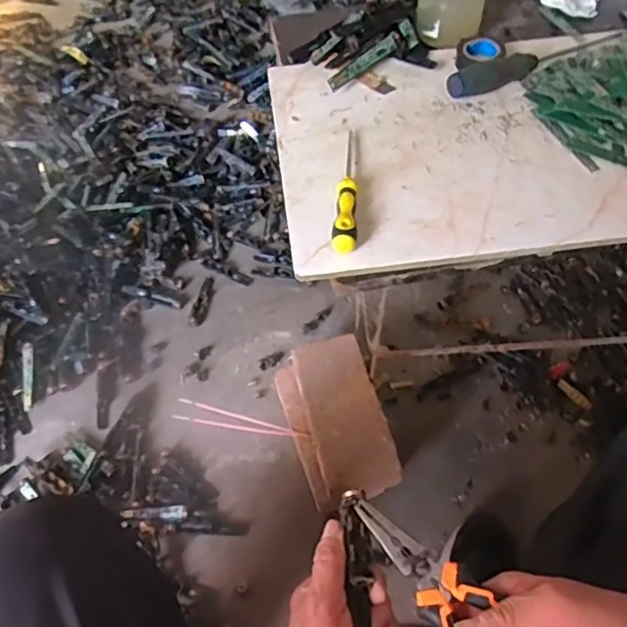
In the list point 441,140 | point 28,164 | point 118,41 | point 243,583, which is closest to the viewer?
point 441,140

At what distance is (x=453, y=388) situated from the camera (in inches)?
36.29

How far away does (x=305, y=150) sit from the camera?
58.3 cm

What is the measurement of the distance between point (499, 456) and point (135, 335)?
59.4cm

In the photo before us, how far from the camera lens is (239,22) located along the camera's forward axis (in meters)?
1.350

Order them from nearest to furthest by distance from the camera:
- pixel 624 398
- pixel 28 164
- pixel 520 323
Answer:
pixel 624 398 < pixel 520 323 < pixel 28 164

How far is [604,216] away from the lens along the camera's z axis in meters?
0.535

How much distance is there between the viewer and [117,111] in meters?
1.224

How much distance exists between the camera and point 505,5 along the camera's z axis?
721 mm

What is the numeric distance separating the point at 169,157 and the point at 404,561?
949mm

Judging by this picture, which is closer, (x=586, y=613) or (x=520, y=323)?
(x=586, y=613)

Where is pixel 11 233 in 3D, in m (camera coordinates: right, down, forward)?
(-0.473, -0.125, 0.934)

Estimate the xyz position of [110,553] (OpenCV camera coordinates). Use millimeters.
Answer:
(-132, 156, 390)

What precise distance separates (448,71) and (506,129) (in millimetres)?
101

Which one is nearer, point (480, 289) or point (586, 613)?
point (586, 613)

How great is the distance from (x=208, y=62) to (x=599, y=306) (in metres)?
0.931

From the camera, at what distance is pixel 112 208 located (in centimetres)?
103.5

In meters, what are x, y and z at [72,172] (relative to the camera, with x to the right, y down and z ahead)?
(-0.444, -0.260, 1.102)

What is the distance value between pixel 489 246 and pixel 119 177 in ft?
2.534

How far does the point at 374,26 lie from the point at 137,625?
61.2 cm

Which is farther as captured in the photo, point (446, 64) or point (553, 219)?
point (446, 64)

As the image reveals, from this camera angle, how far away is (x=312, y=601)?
1.211 ft

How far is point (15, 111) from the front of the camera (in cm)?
121.1
